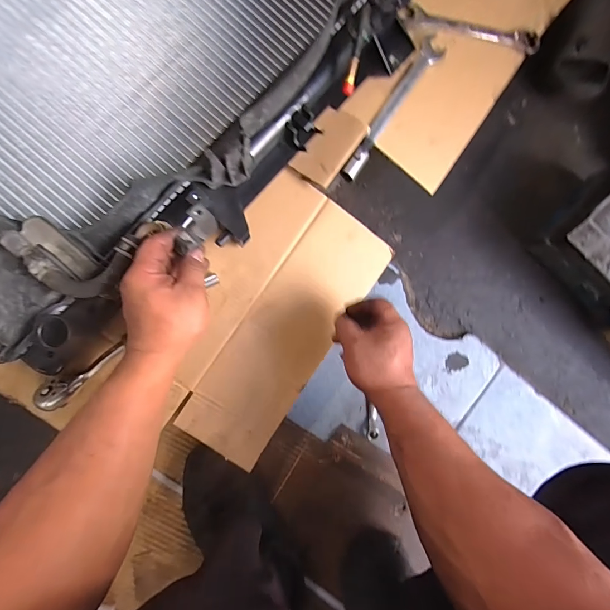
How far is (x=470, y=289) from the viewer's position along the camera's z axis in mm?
614

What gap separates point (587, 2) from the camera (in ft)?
1.85

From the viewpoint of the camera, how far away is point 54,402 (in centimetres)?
41.7

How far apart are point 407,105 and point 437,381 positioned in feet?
1.35

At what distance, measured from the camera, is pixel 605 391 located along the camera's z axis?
24.88 inches

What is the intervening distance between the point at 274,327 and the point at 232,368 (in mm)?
75

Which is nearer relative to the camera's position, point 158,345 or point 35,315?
point 158,345

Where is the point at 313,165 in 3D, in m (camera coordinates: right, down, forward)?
(0.010, -0.177, 0.471)

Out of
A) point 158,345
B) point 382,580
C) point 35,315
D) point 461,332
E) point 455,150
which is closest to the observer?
point 158,345

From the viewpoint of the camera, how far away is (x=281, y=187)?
47.6cm

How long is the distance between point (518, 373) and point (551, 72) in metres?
0.50

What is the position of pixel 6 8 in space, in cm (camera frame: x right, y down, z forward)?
(-33.5, -33.4, 41.7)

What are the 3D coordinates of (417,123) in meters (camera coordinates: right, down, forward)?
(0.157, -0.253, 0.517)

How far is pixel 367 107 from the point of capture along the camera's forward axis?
49.6 centimetres

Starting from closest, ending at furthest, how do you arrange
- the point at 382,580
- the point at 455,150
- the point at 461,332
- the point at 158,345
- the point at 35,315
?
the point at 158,345, the point at 35,315, the point at 382,580, the point at 455,150, the point at 461,332

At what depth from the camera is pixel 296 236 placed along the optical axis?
18.91 inches

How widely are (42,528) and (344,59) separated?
1.797 ft

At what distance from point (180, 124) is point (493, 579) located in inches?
20.57

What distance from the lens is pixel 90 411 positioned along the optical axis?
0.31 m

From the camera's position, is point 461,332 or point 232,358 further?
point 461,332

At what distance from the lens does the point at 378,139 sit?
1.656ft

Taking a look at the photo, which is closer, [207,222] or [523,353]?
[207,222]

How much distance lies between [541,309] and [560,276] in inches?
2.37
